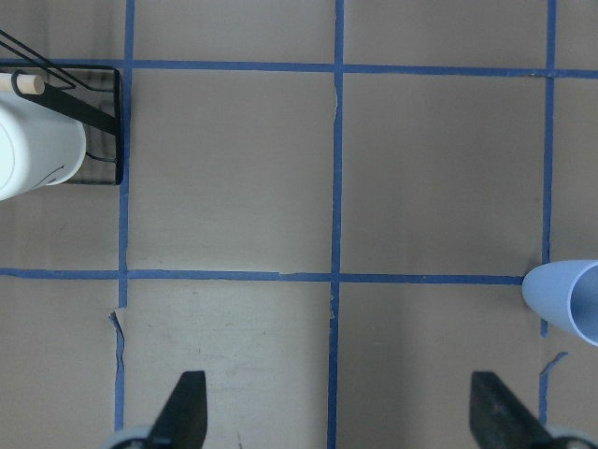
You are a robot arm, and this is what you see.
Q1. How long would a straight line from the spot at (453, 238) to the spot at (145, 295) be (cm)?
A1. It comes to 35.8 centimeters.

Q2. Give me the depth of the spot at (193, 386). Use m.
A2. Roughly 0.133 meters from the viewpoint.

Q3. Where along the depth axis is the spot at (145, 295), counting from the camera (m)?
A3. Roughly 0.493 meters from the viewpoint.

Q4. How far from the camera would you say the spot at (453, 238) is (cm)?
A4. About 49.6 centimeters from the camera.

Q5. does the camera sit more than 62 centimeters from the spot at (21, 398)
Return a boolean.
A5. false

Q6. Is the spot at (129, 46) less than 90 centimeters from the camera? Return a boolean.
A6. true

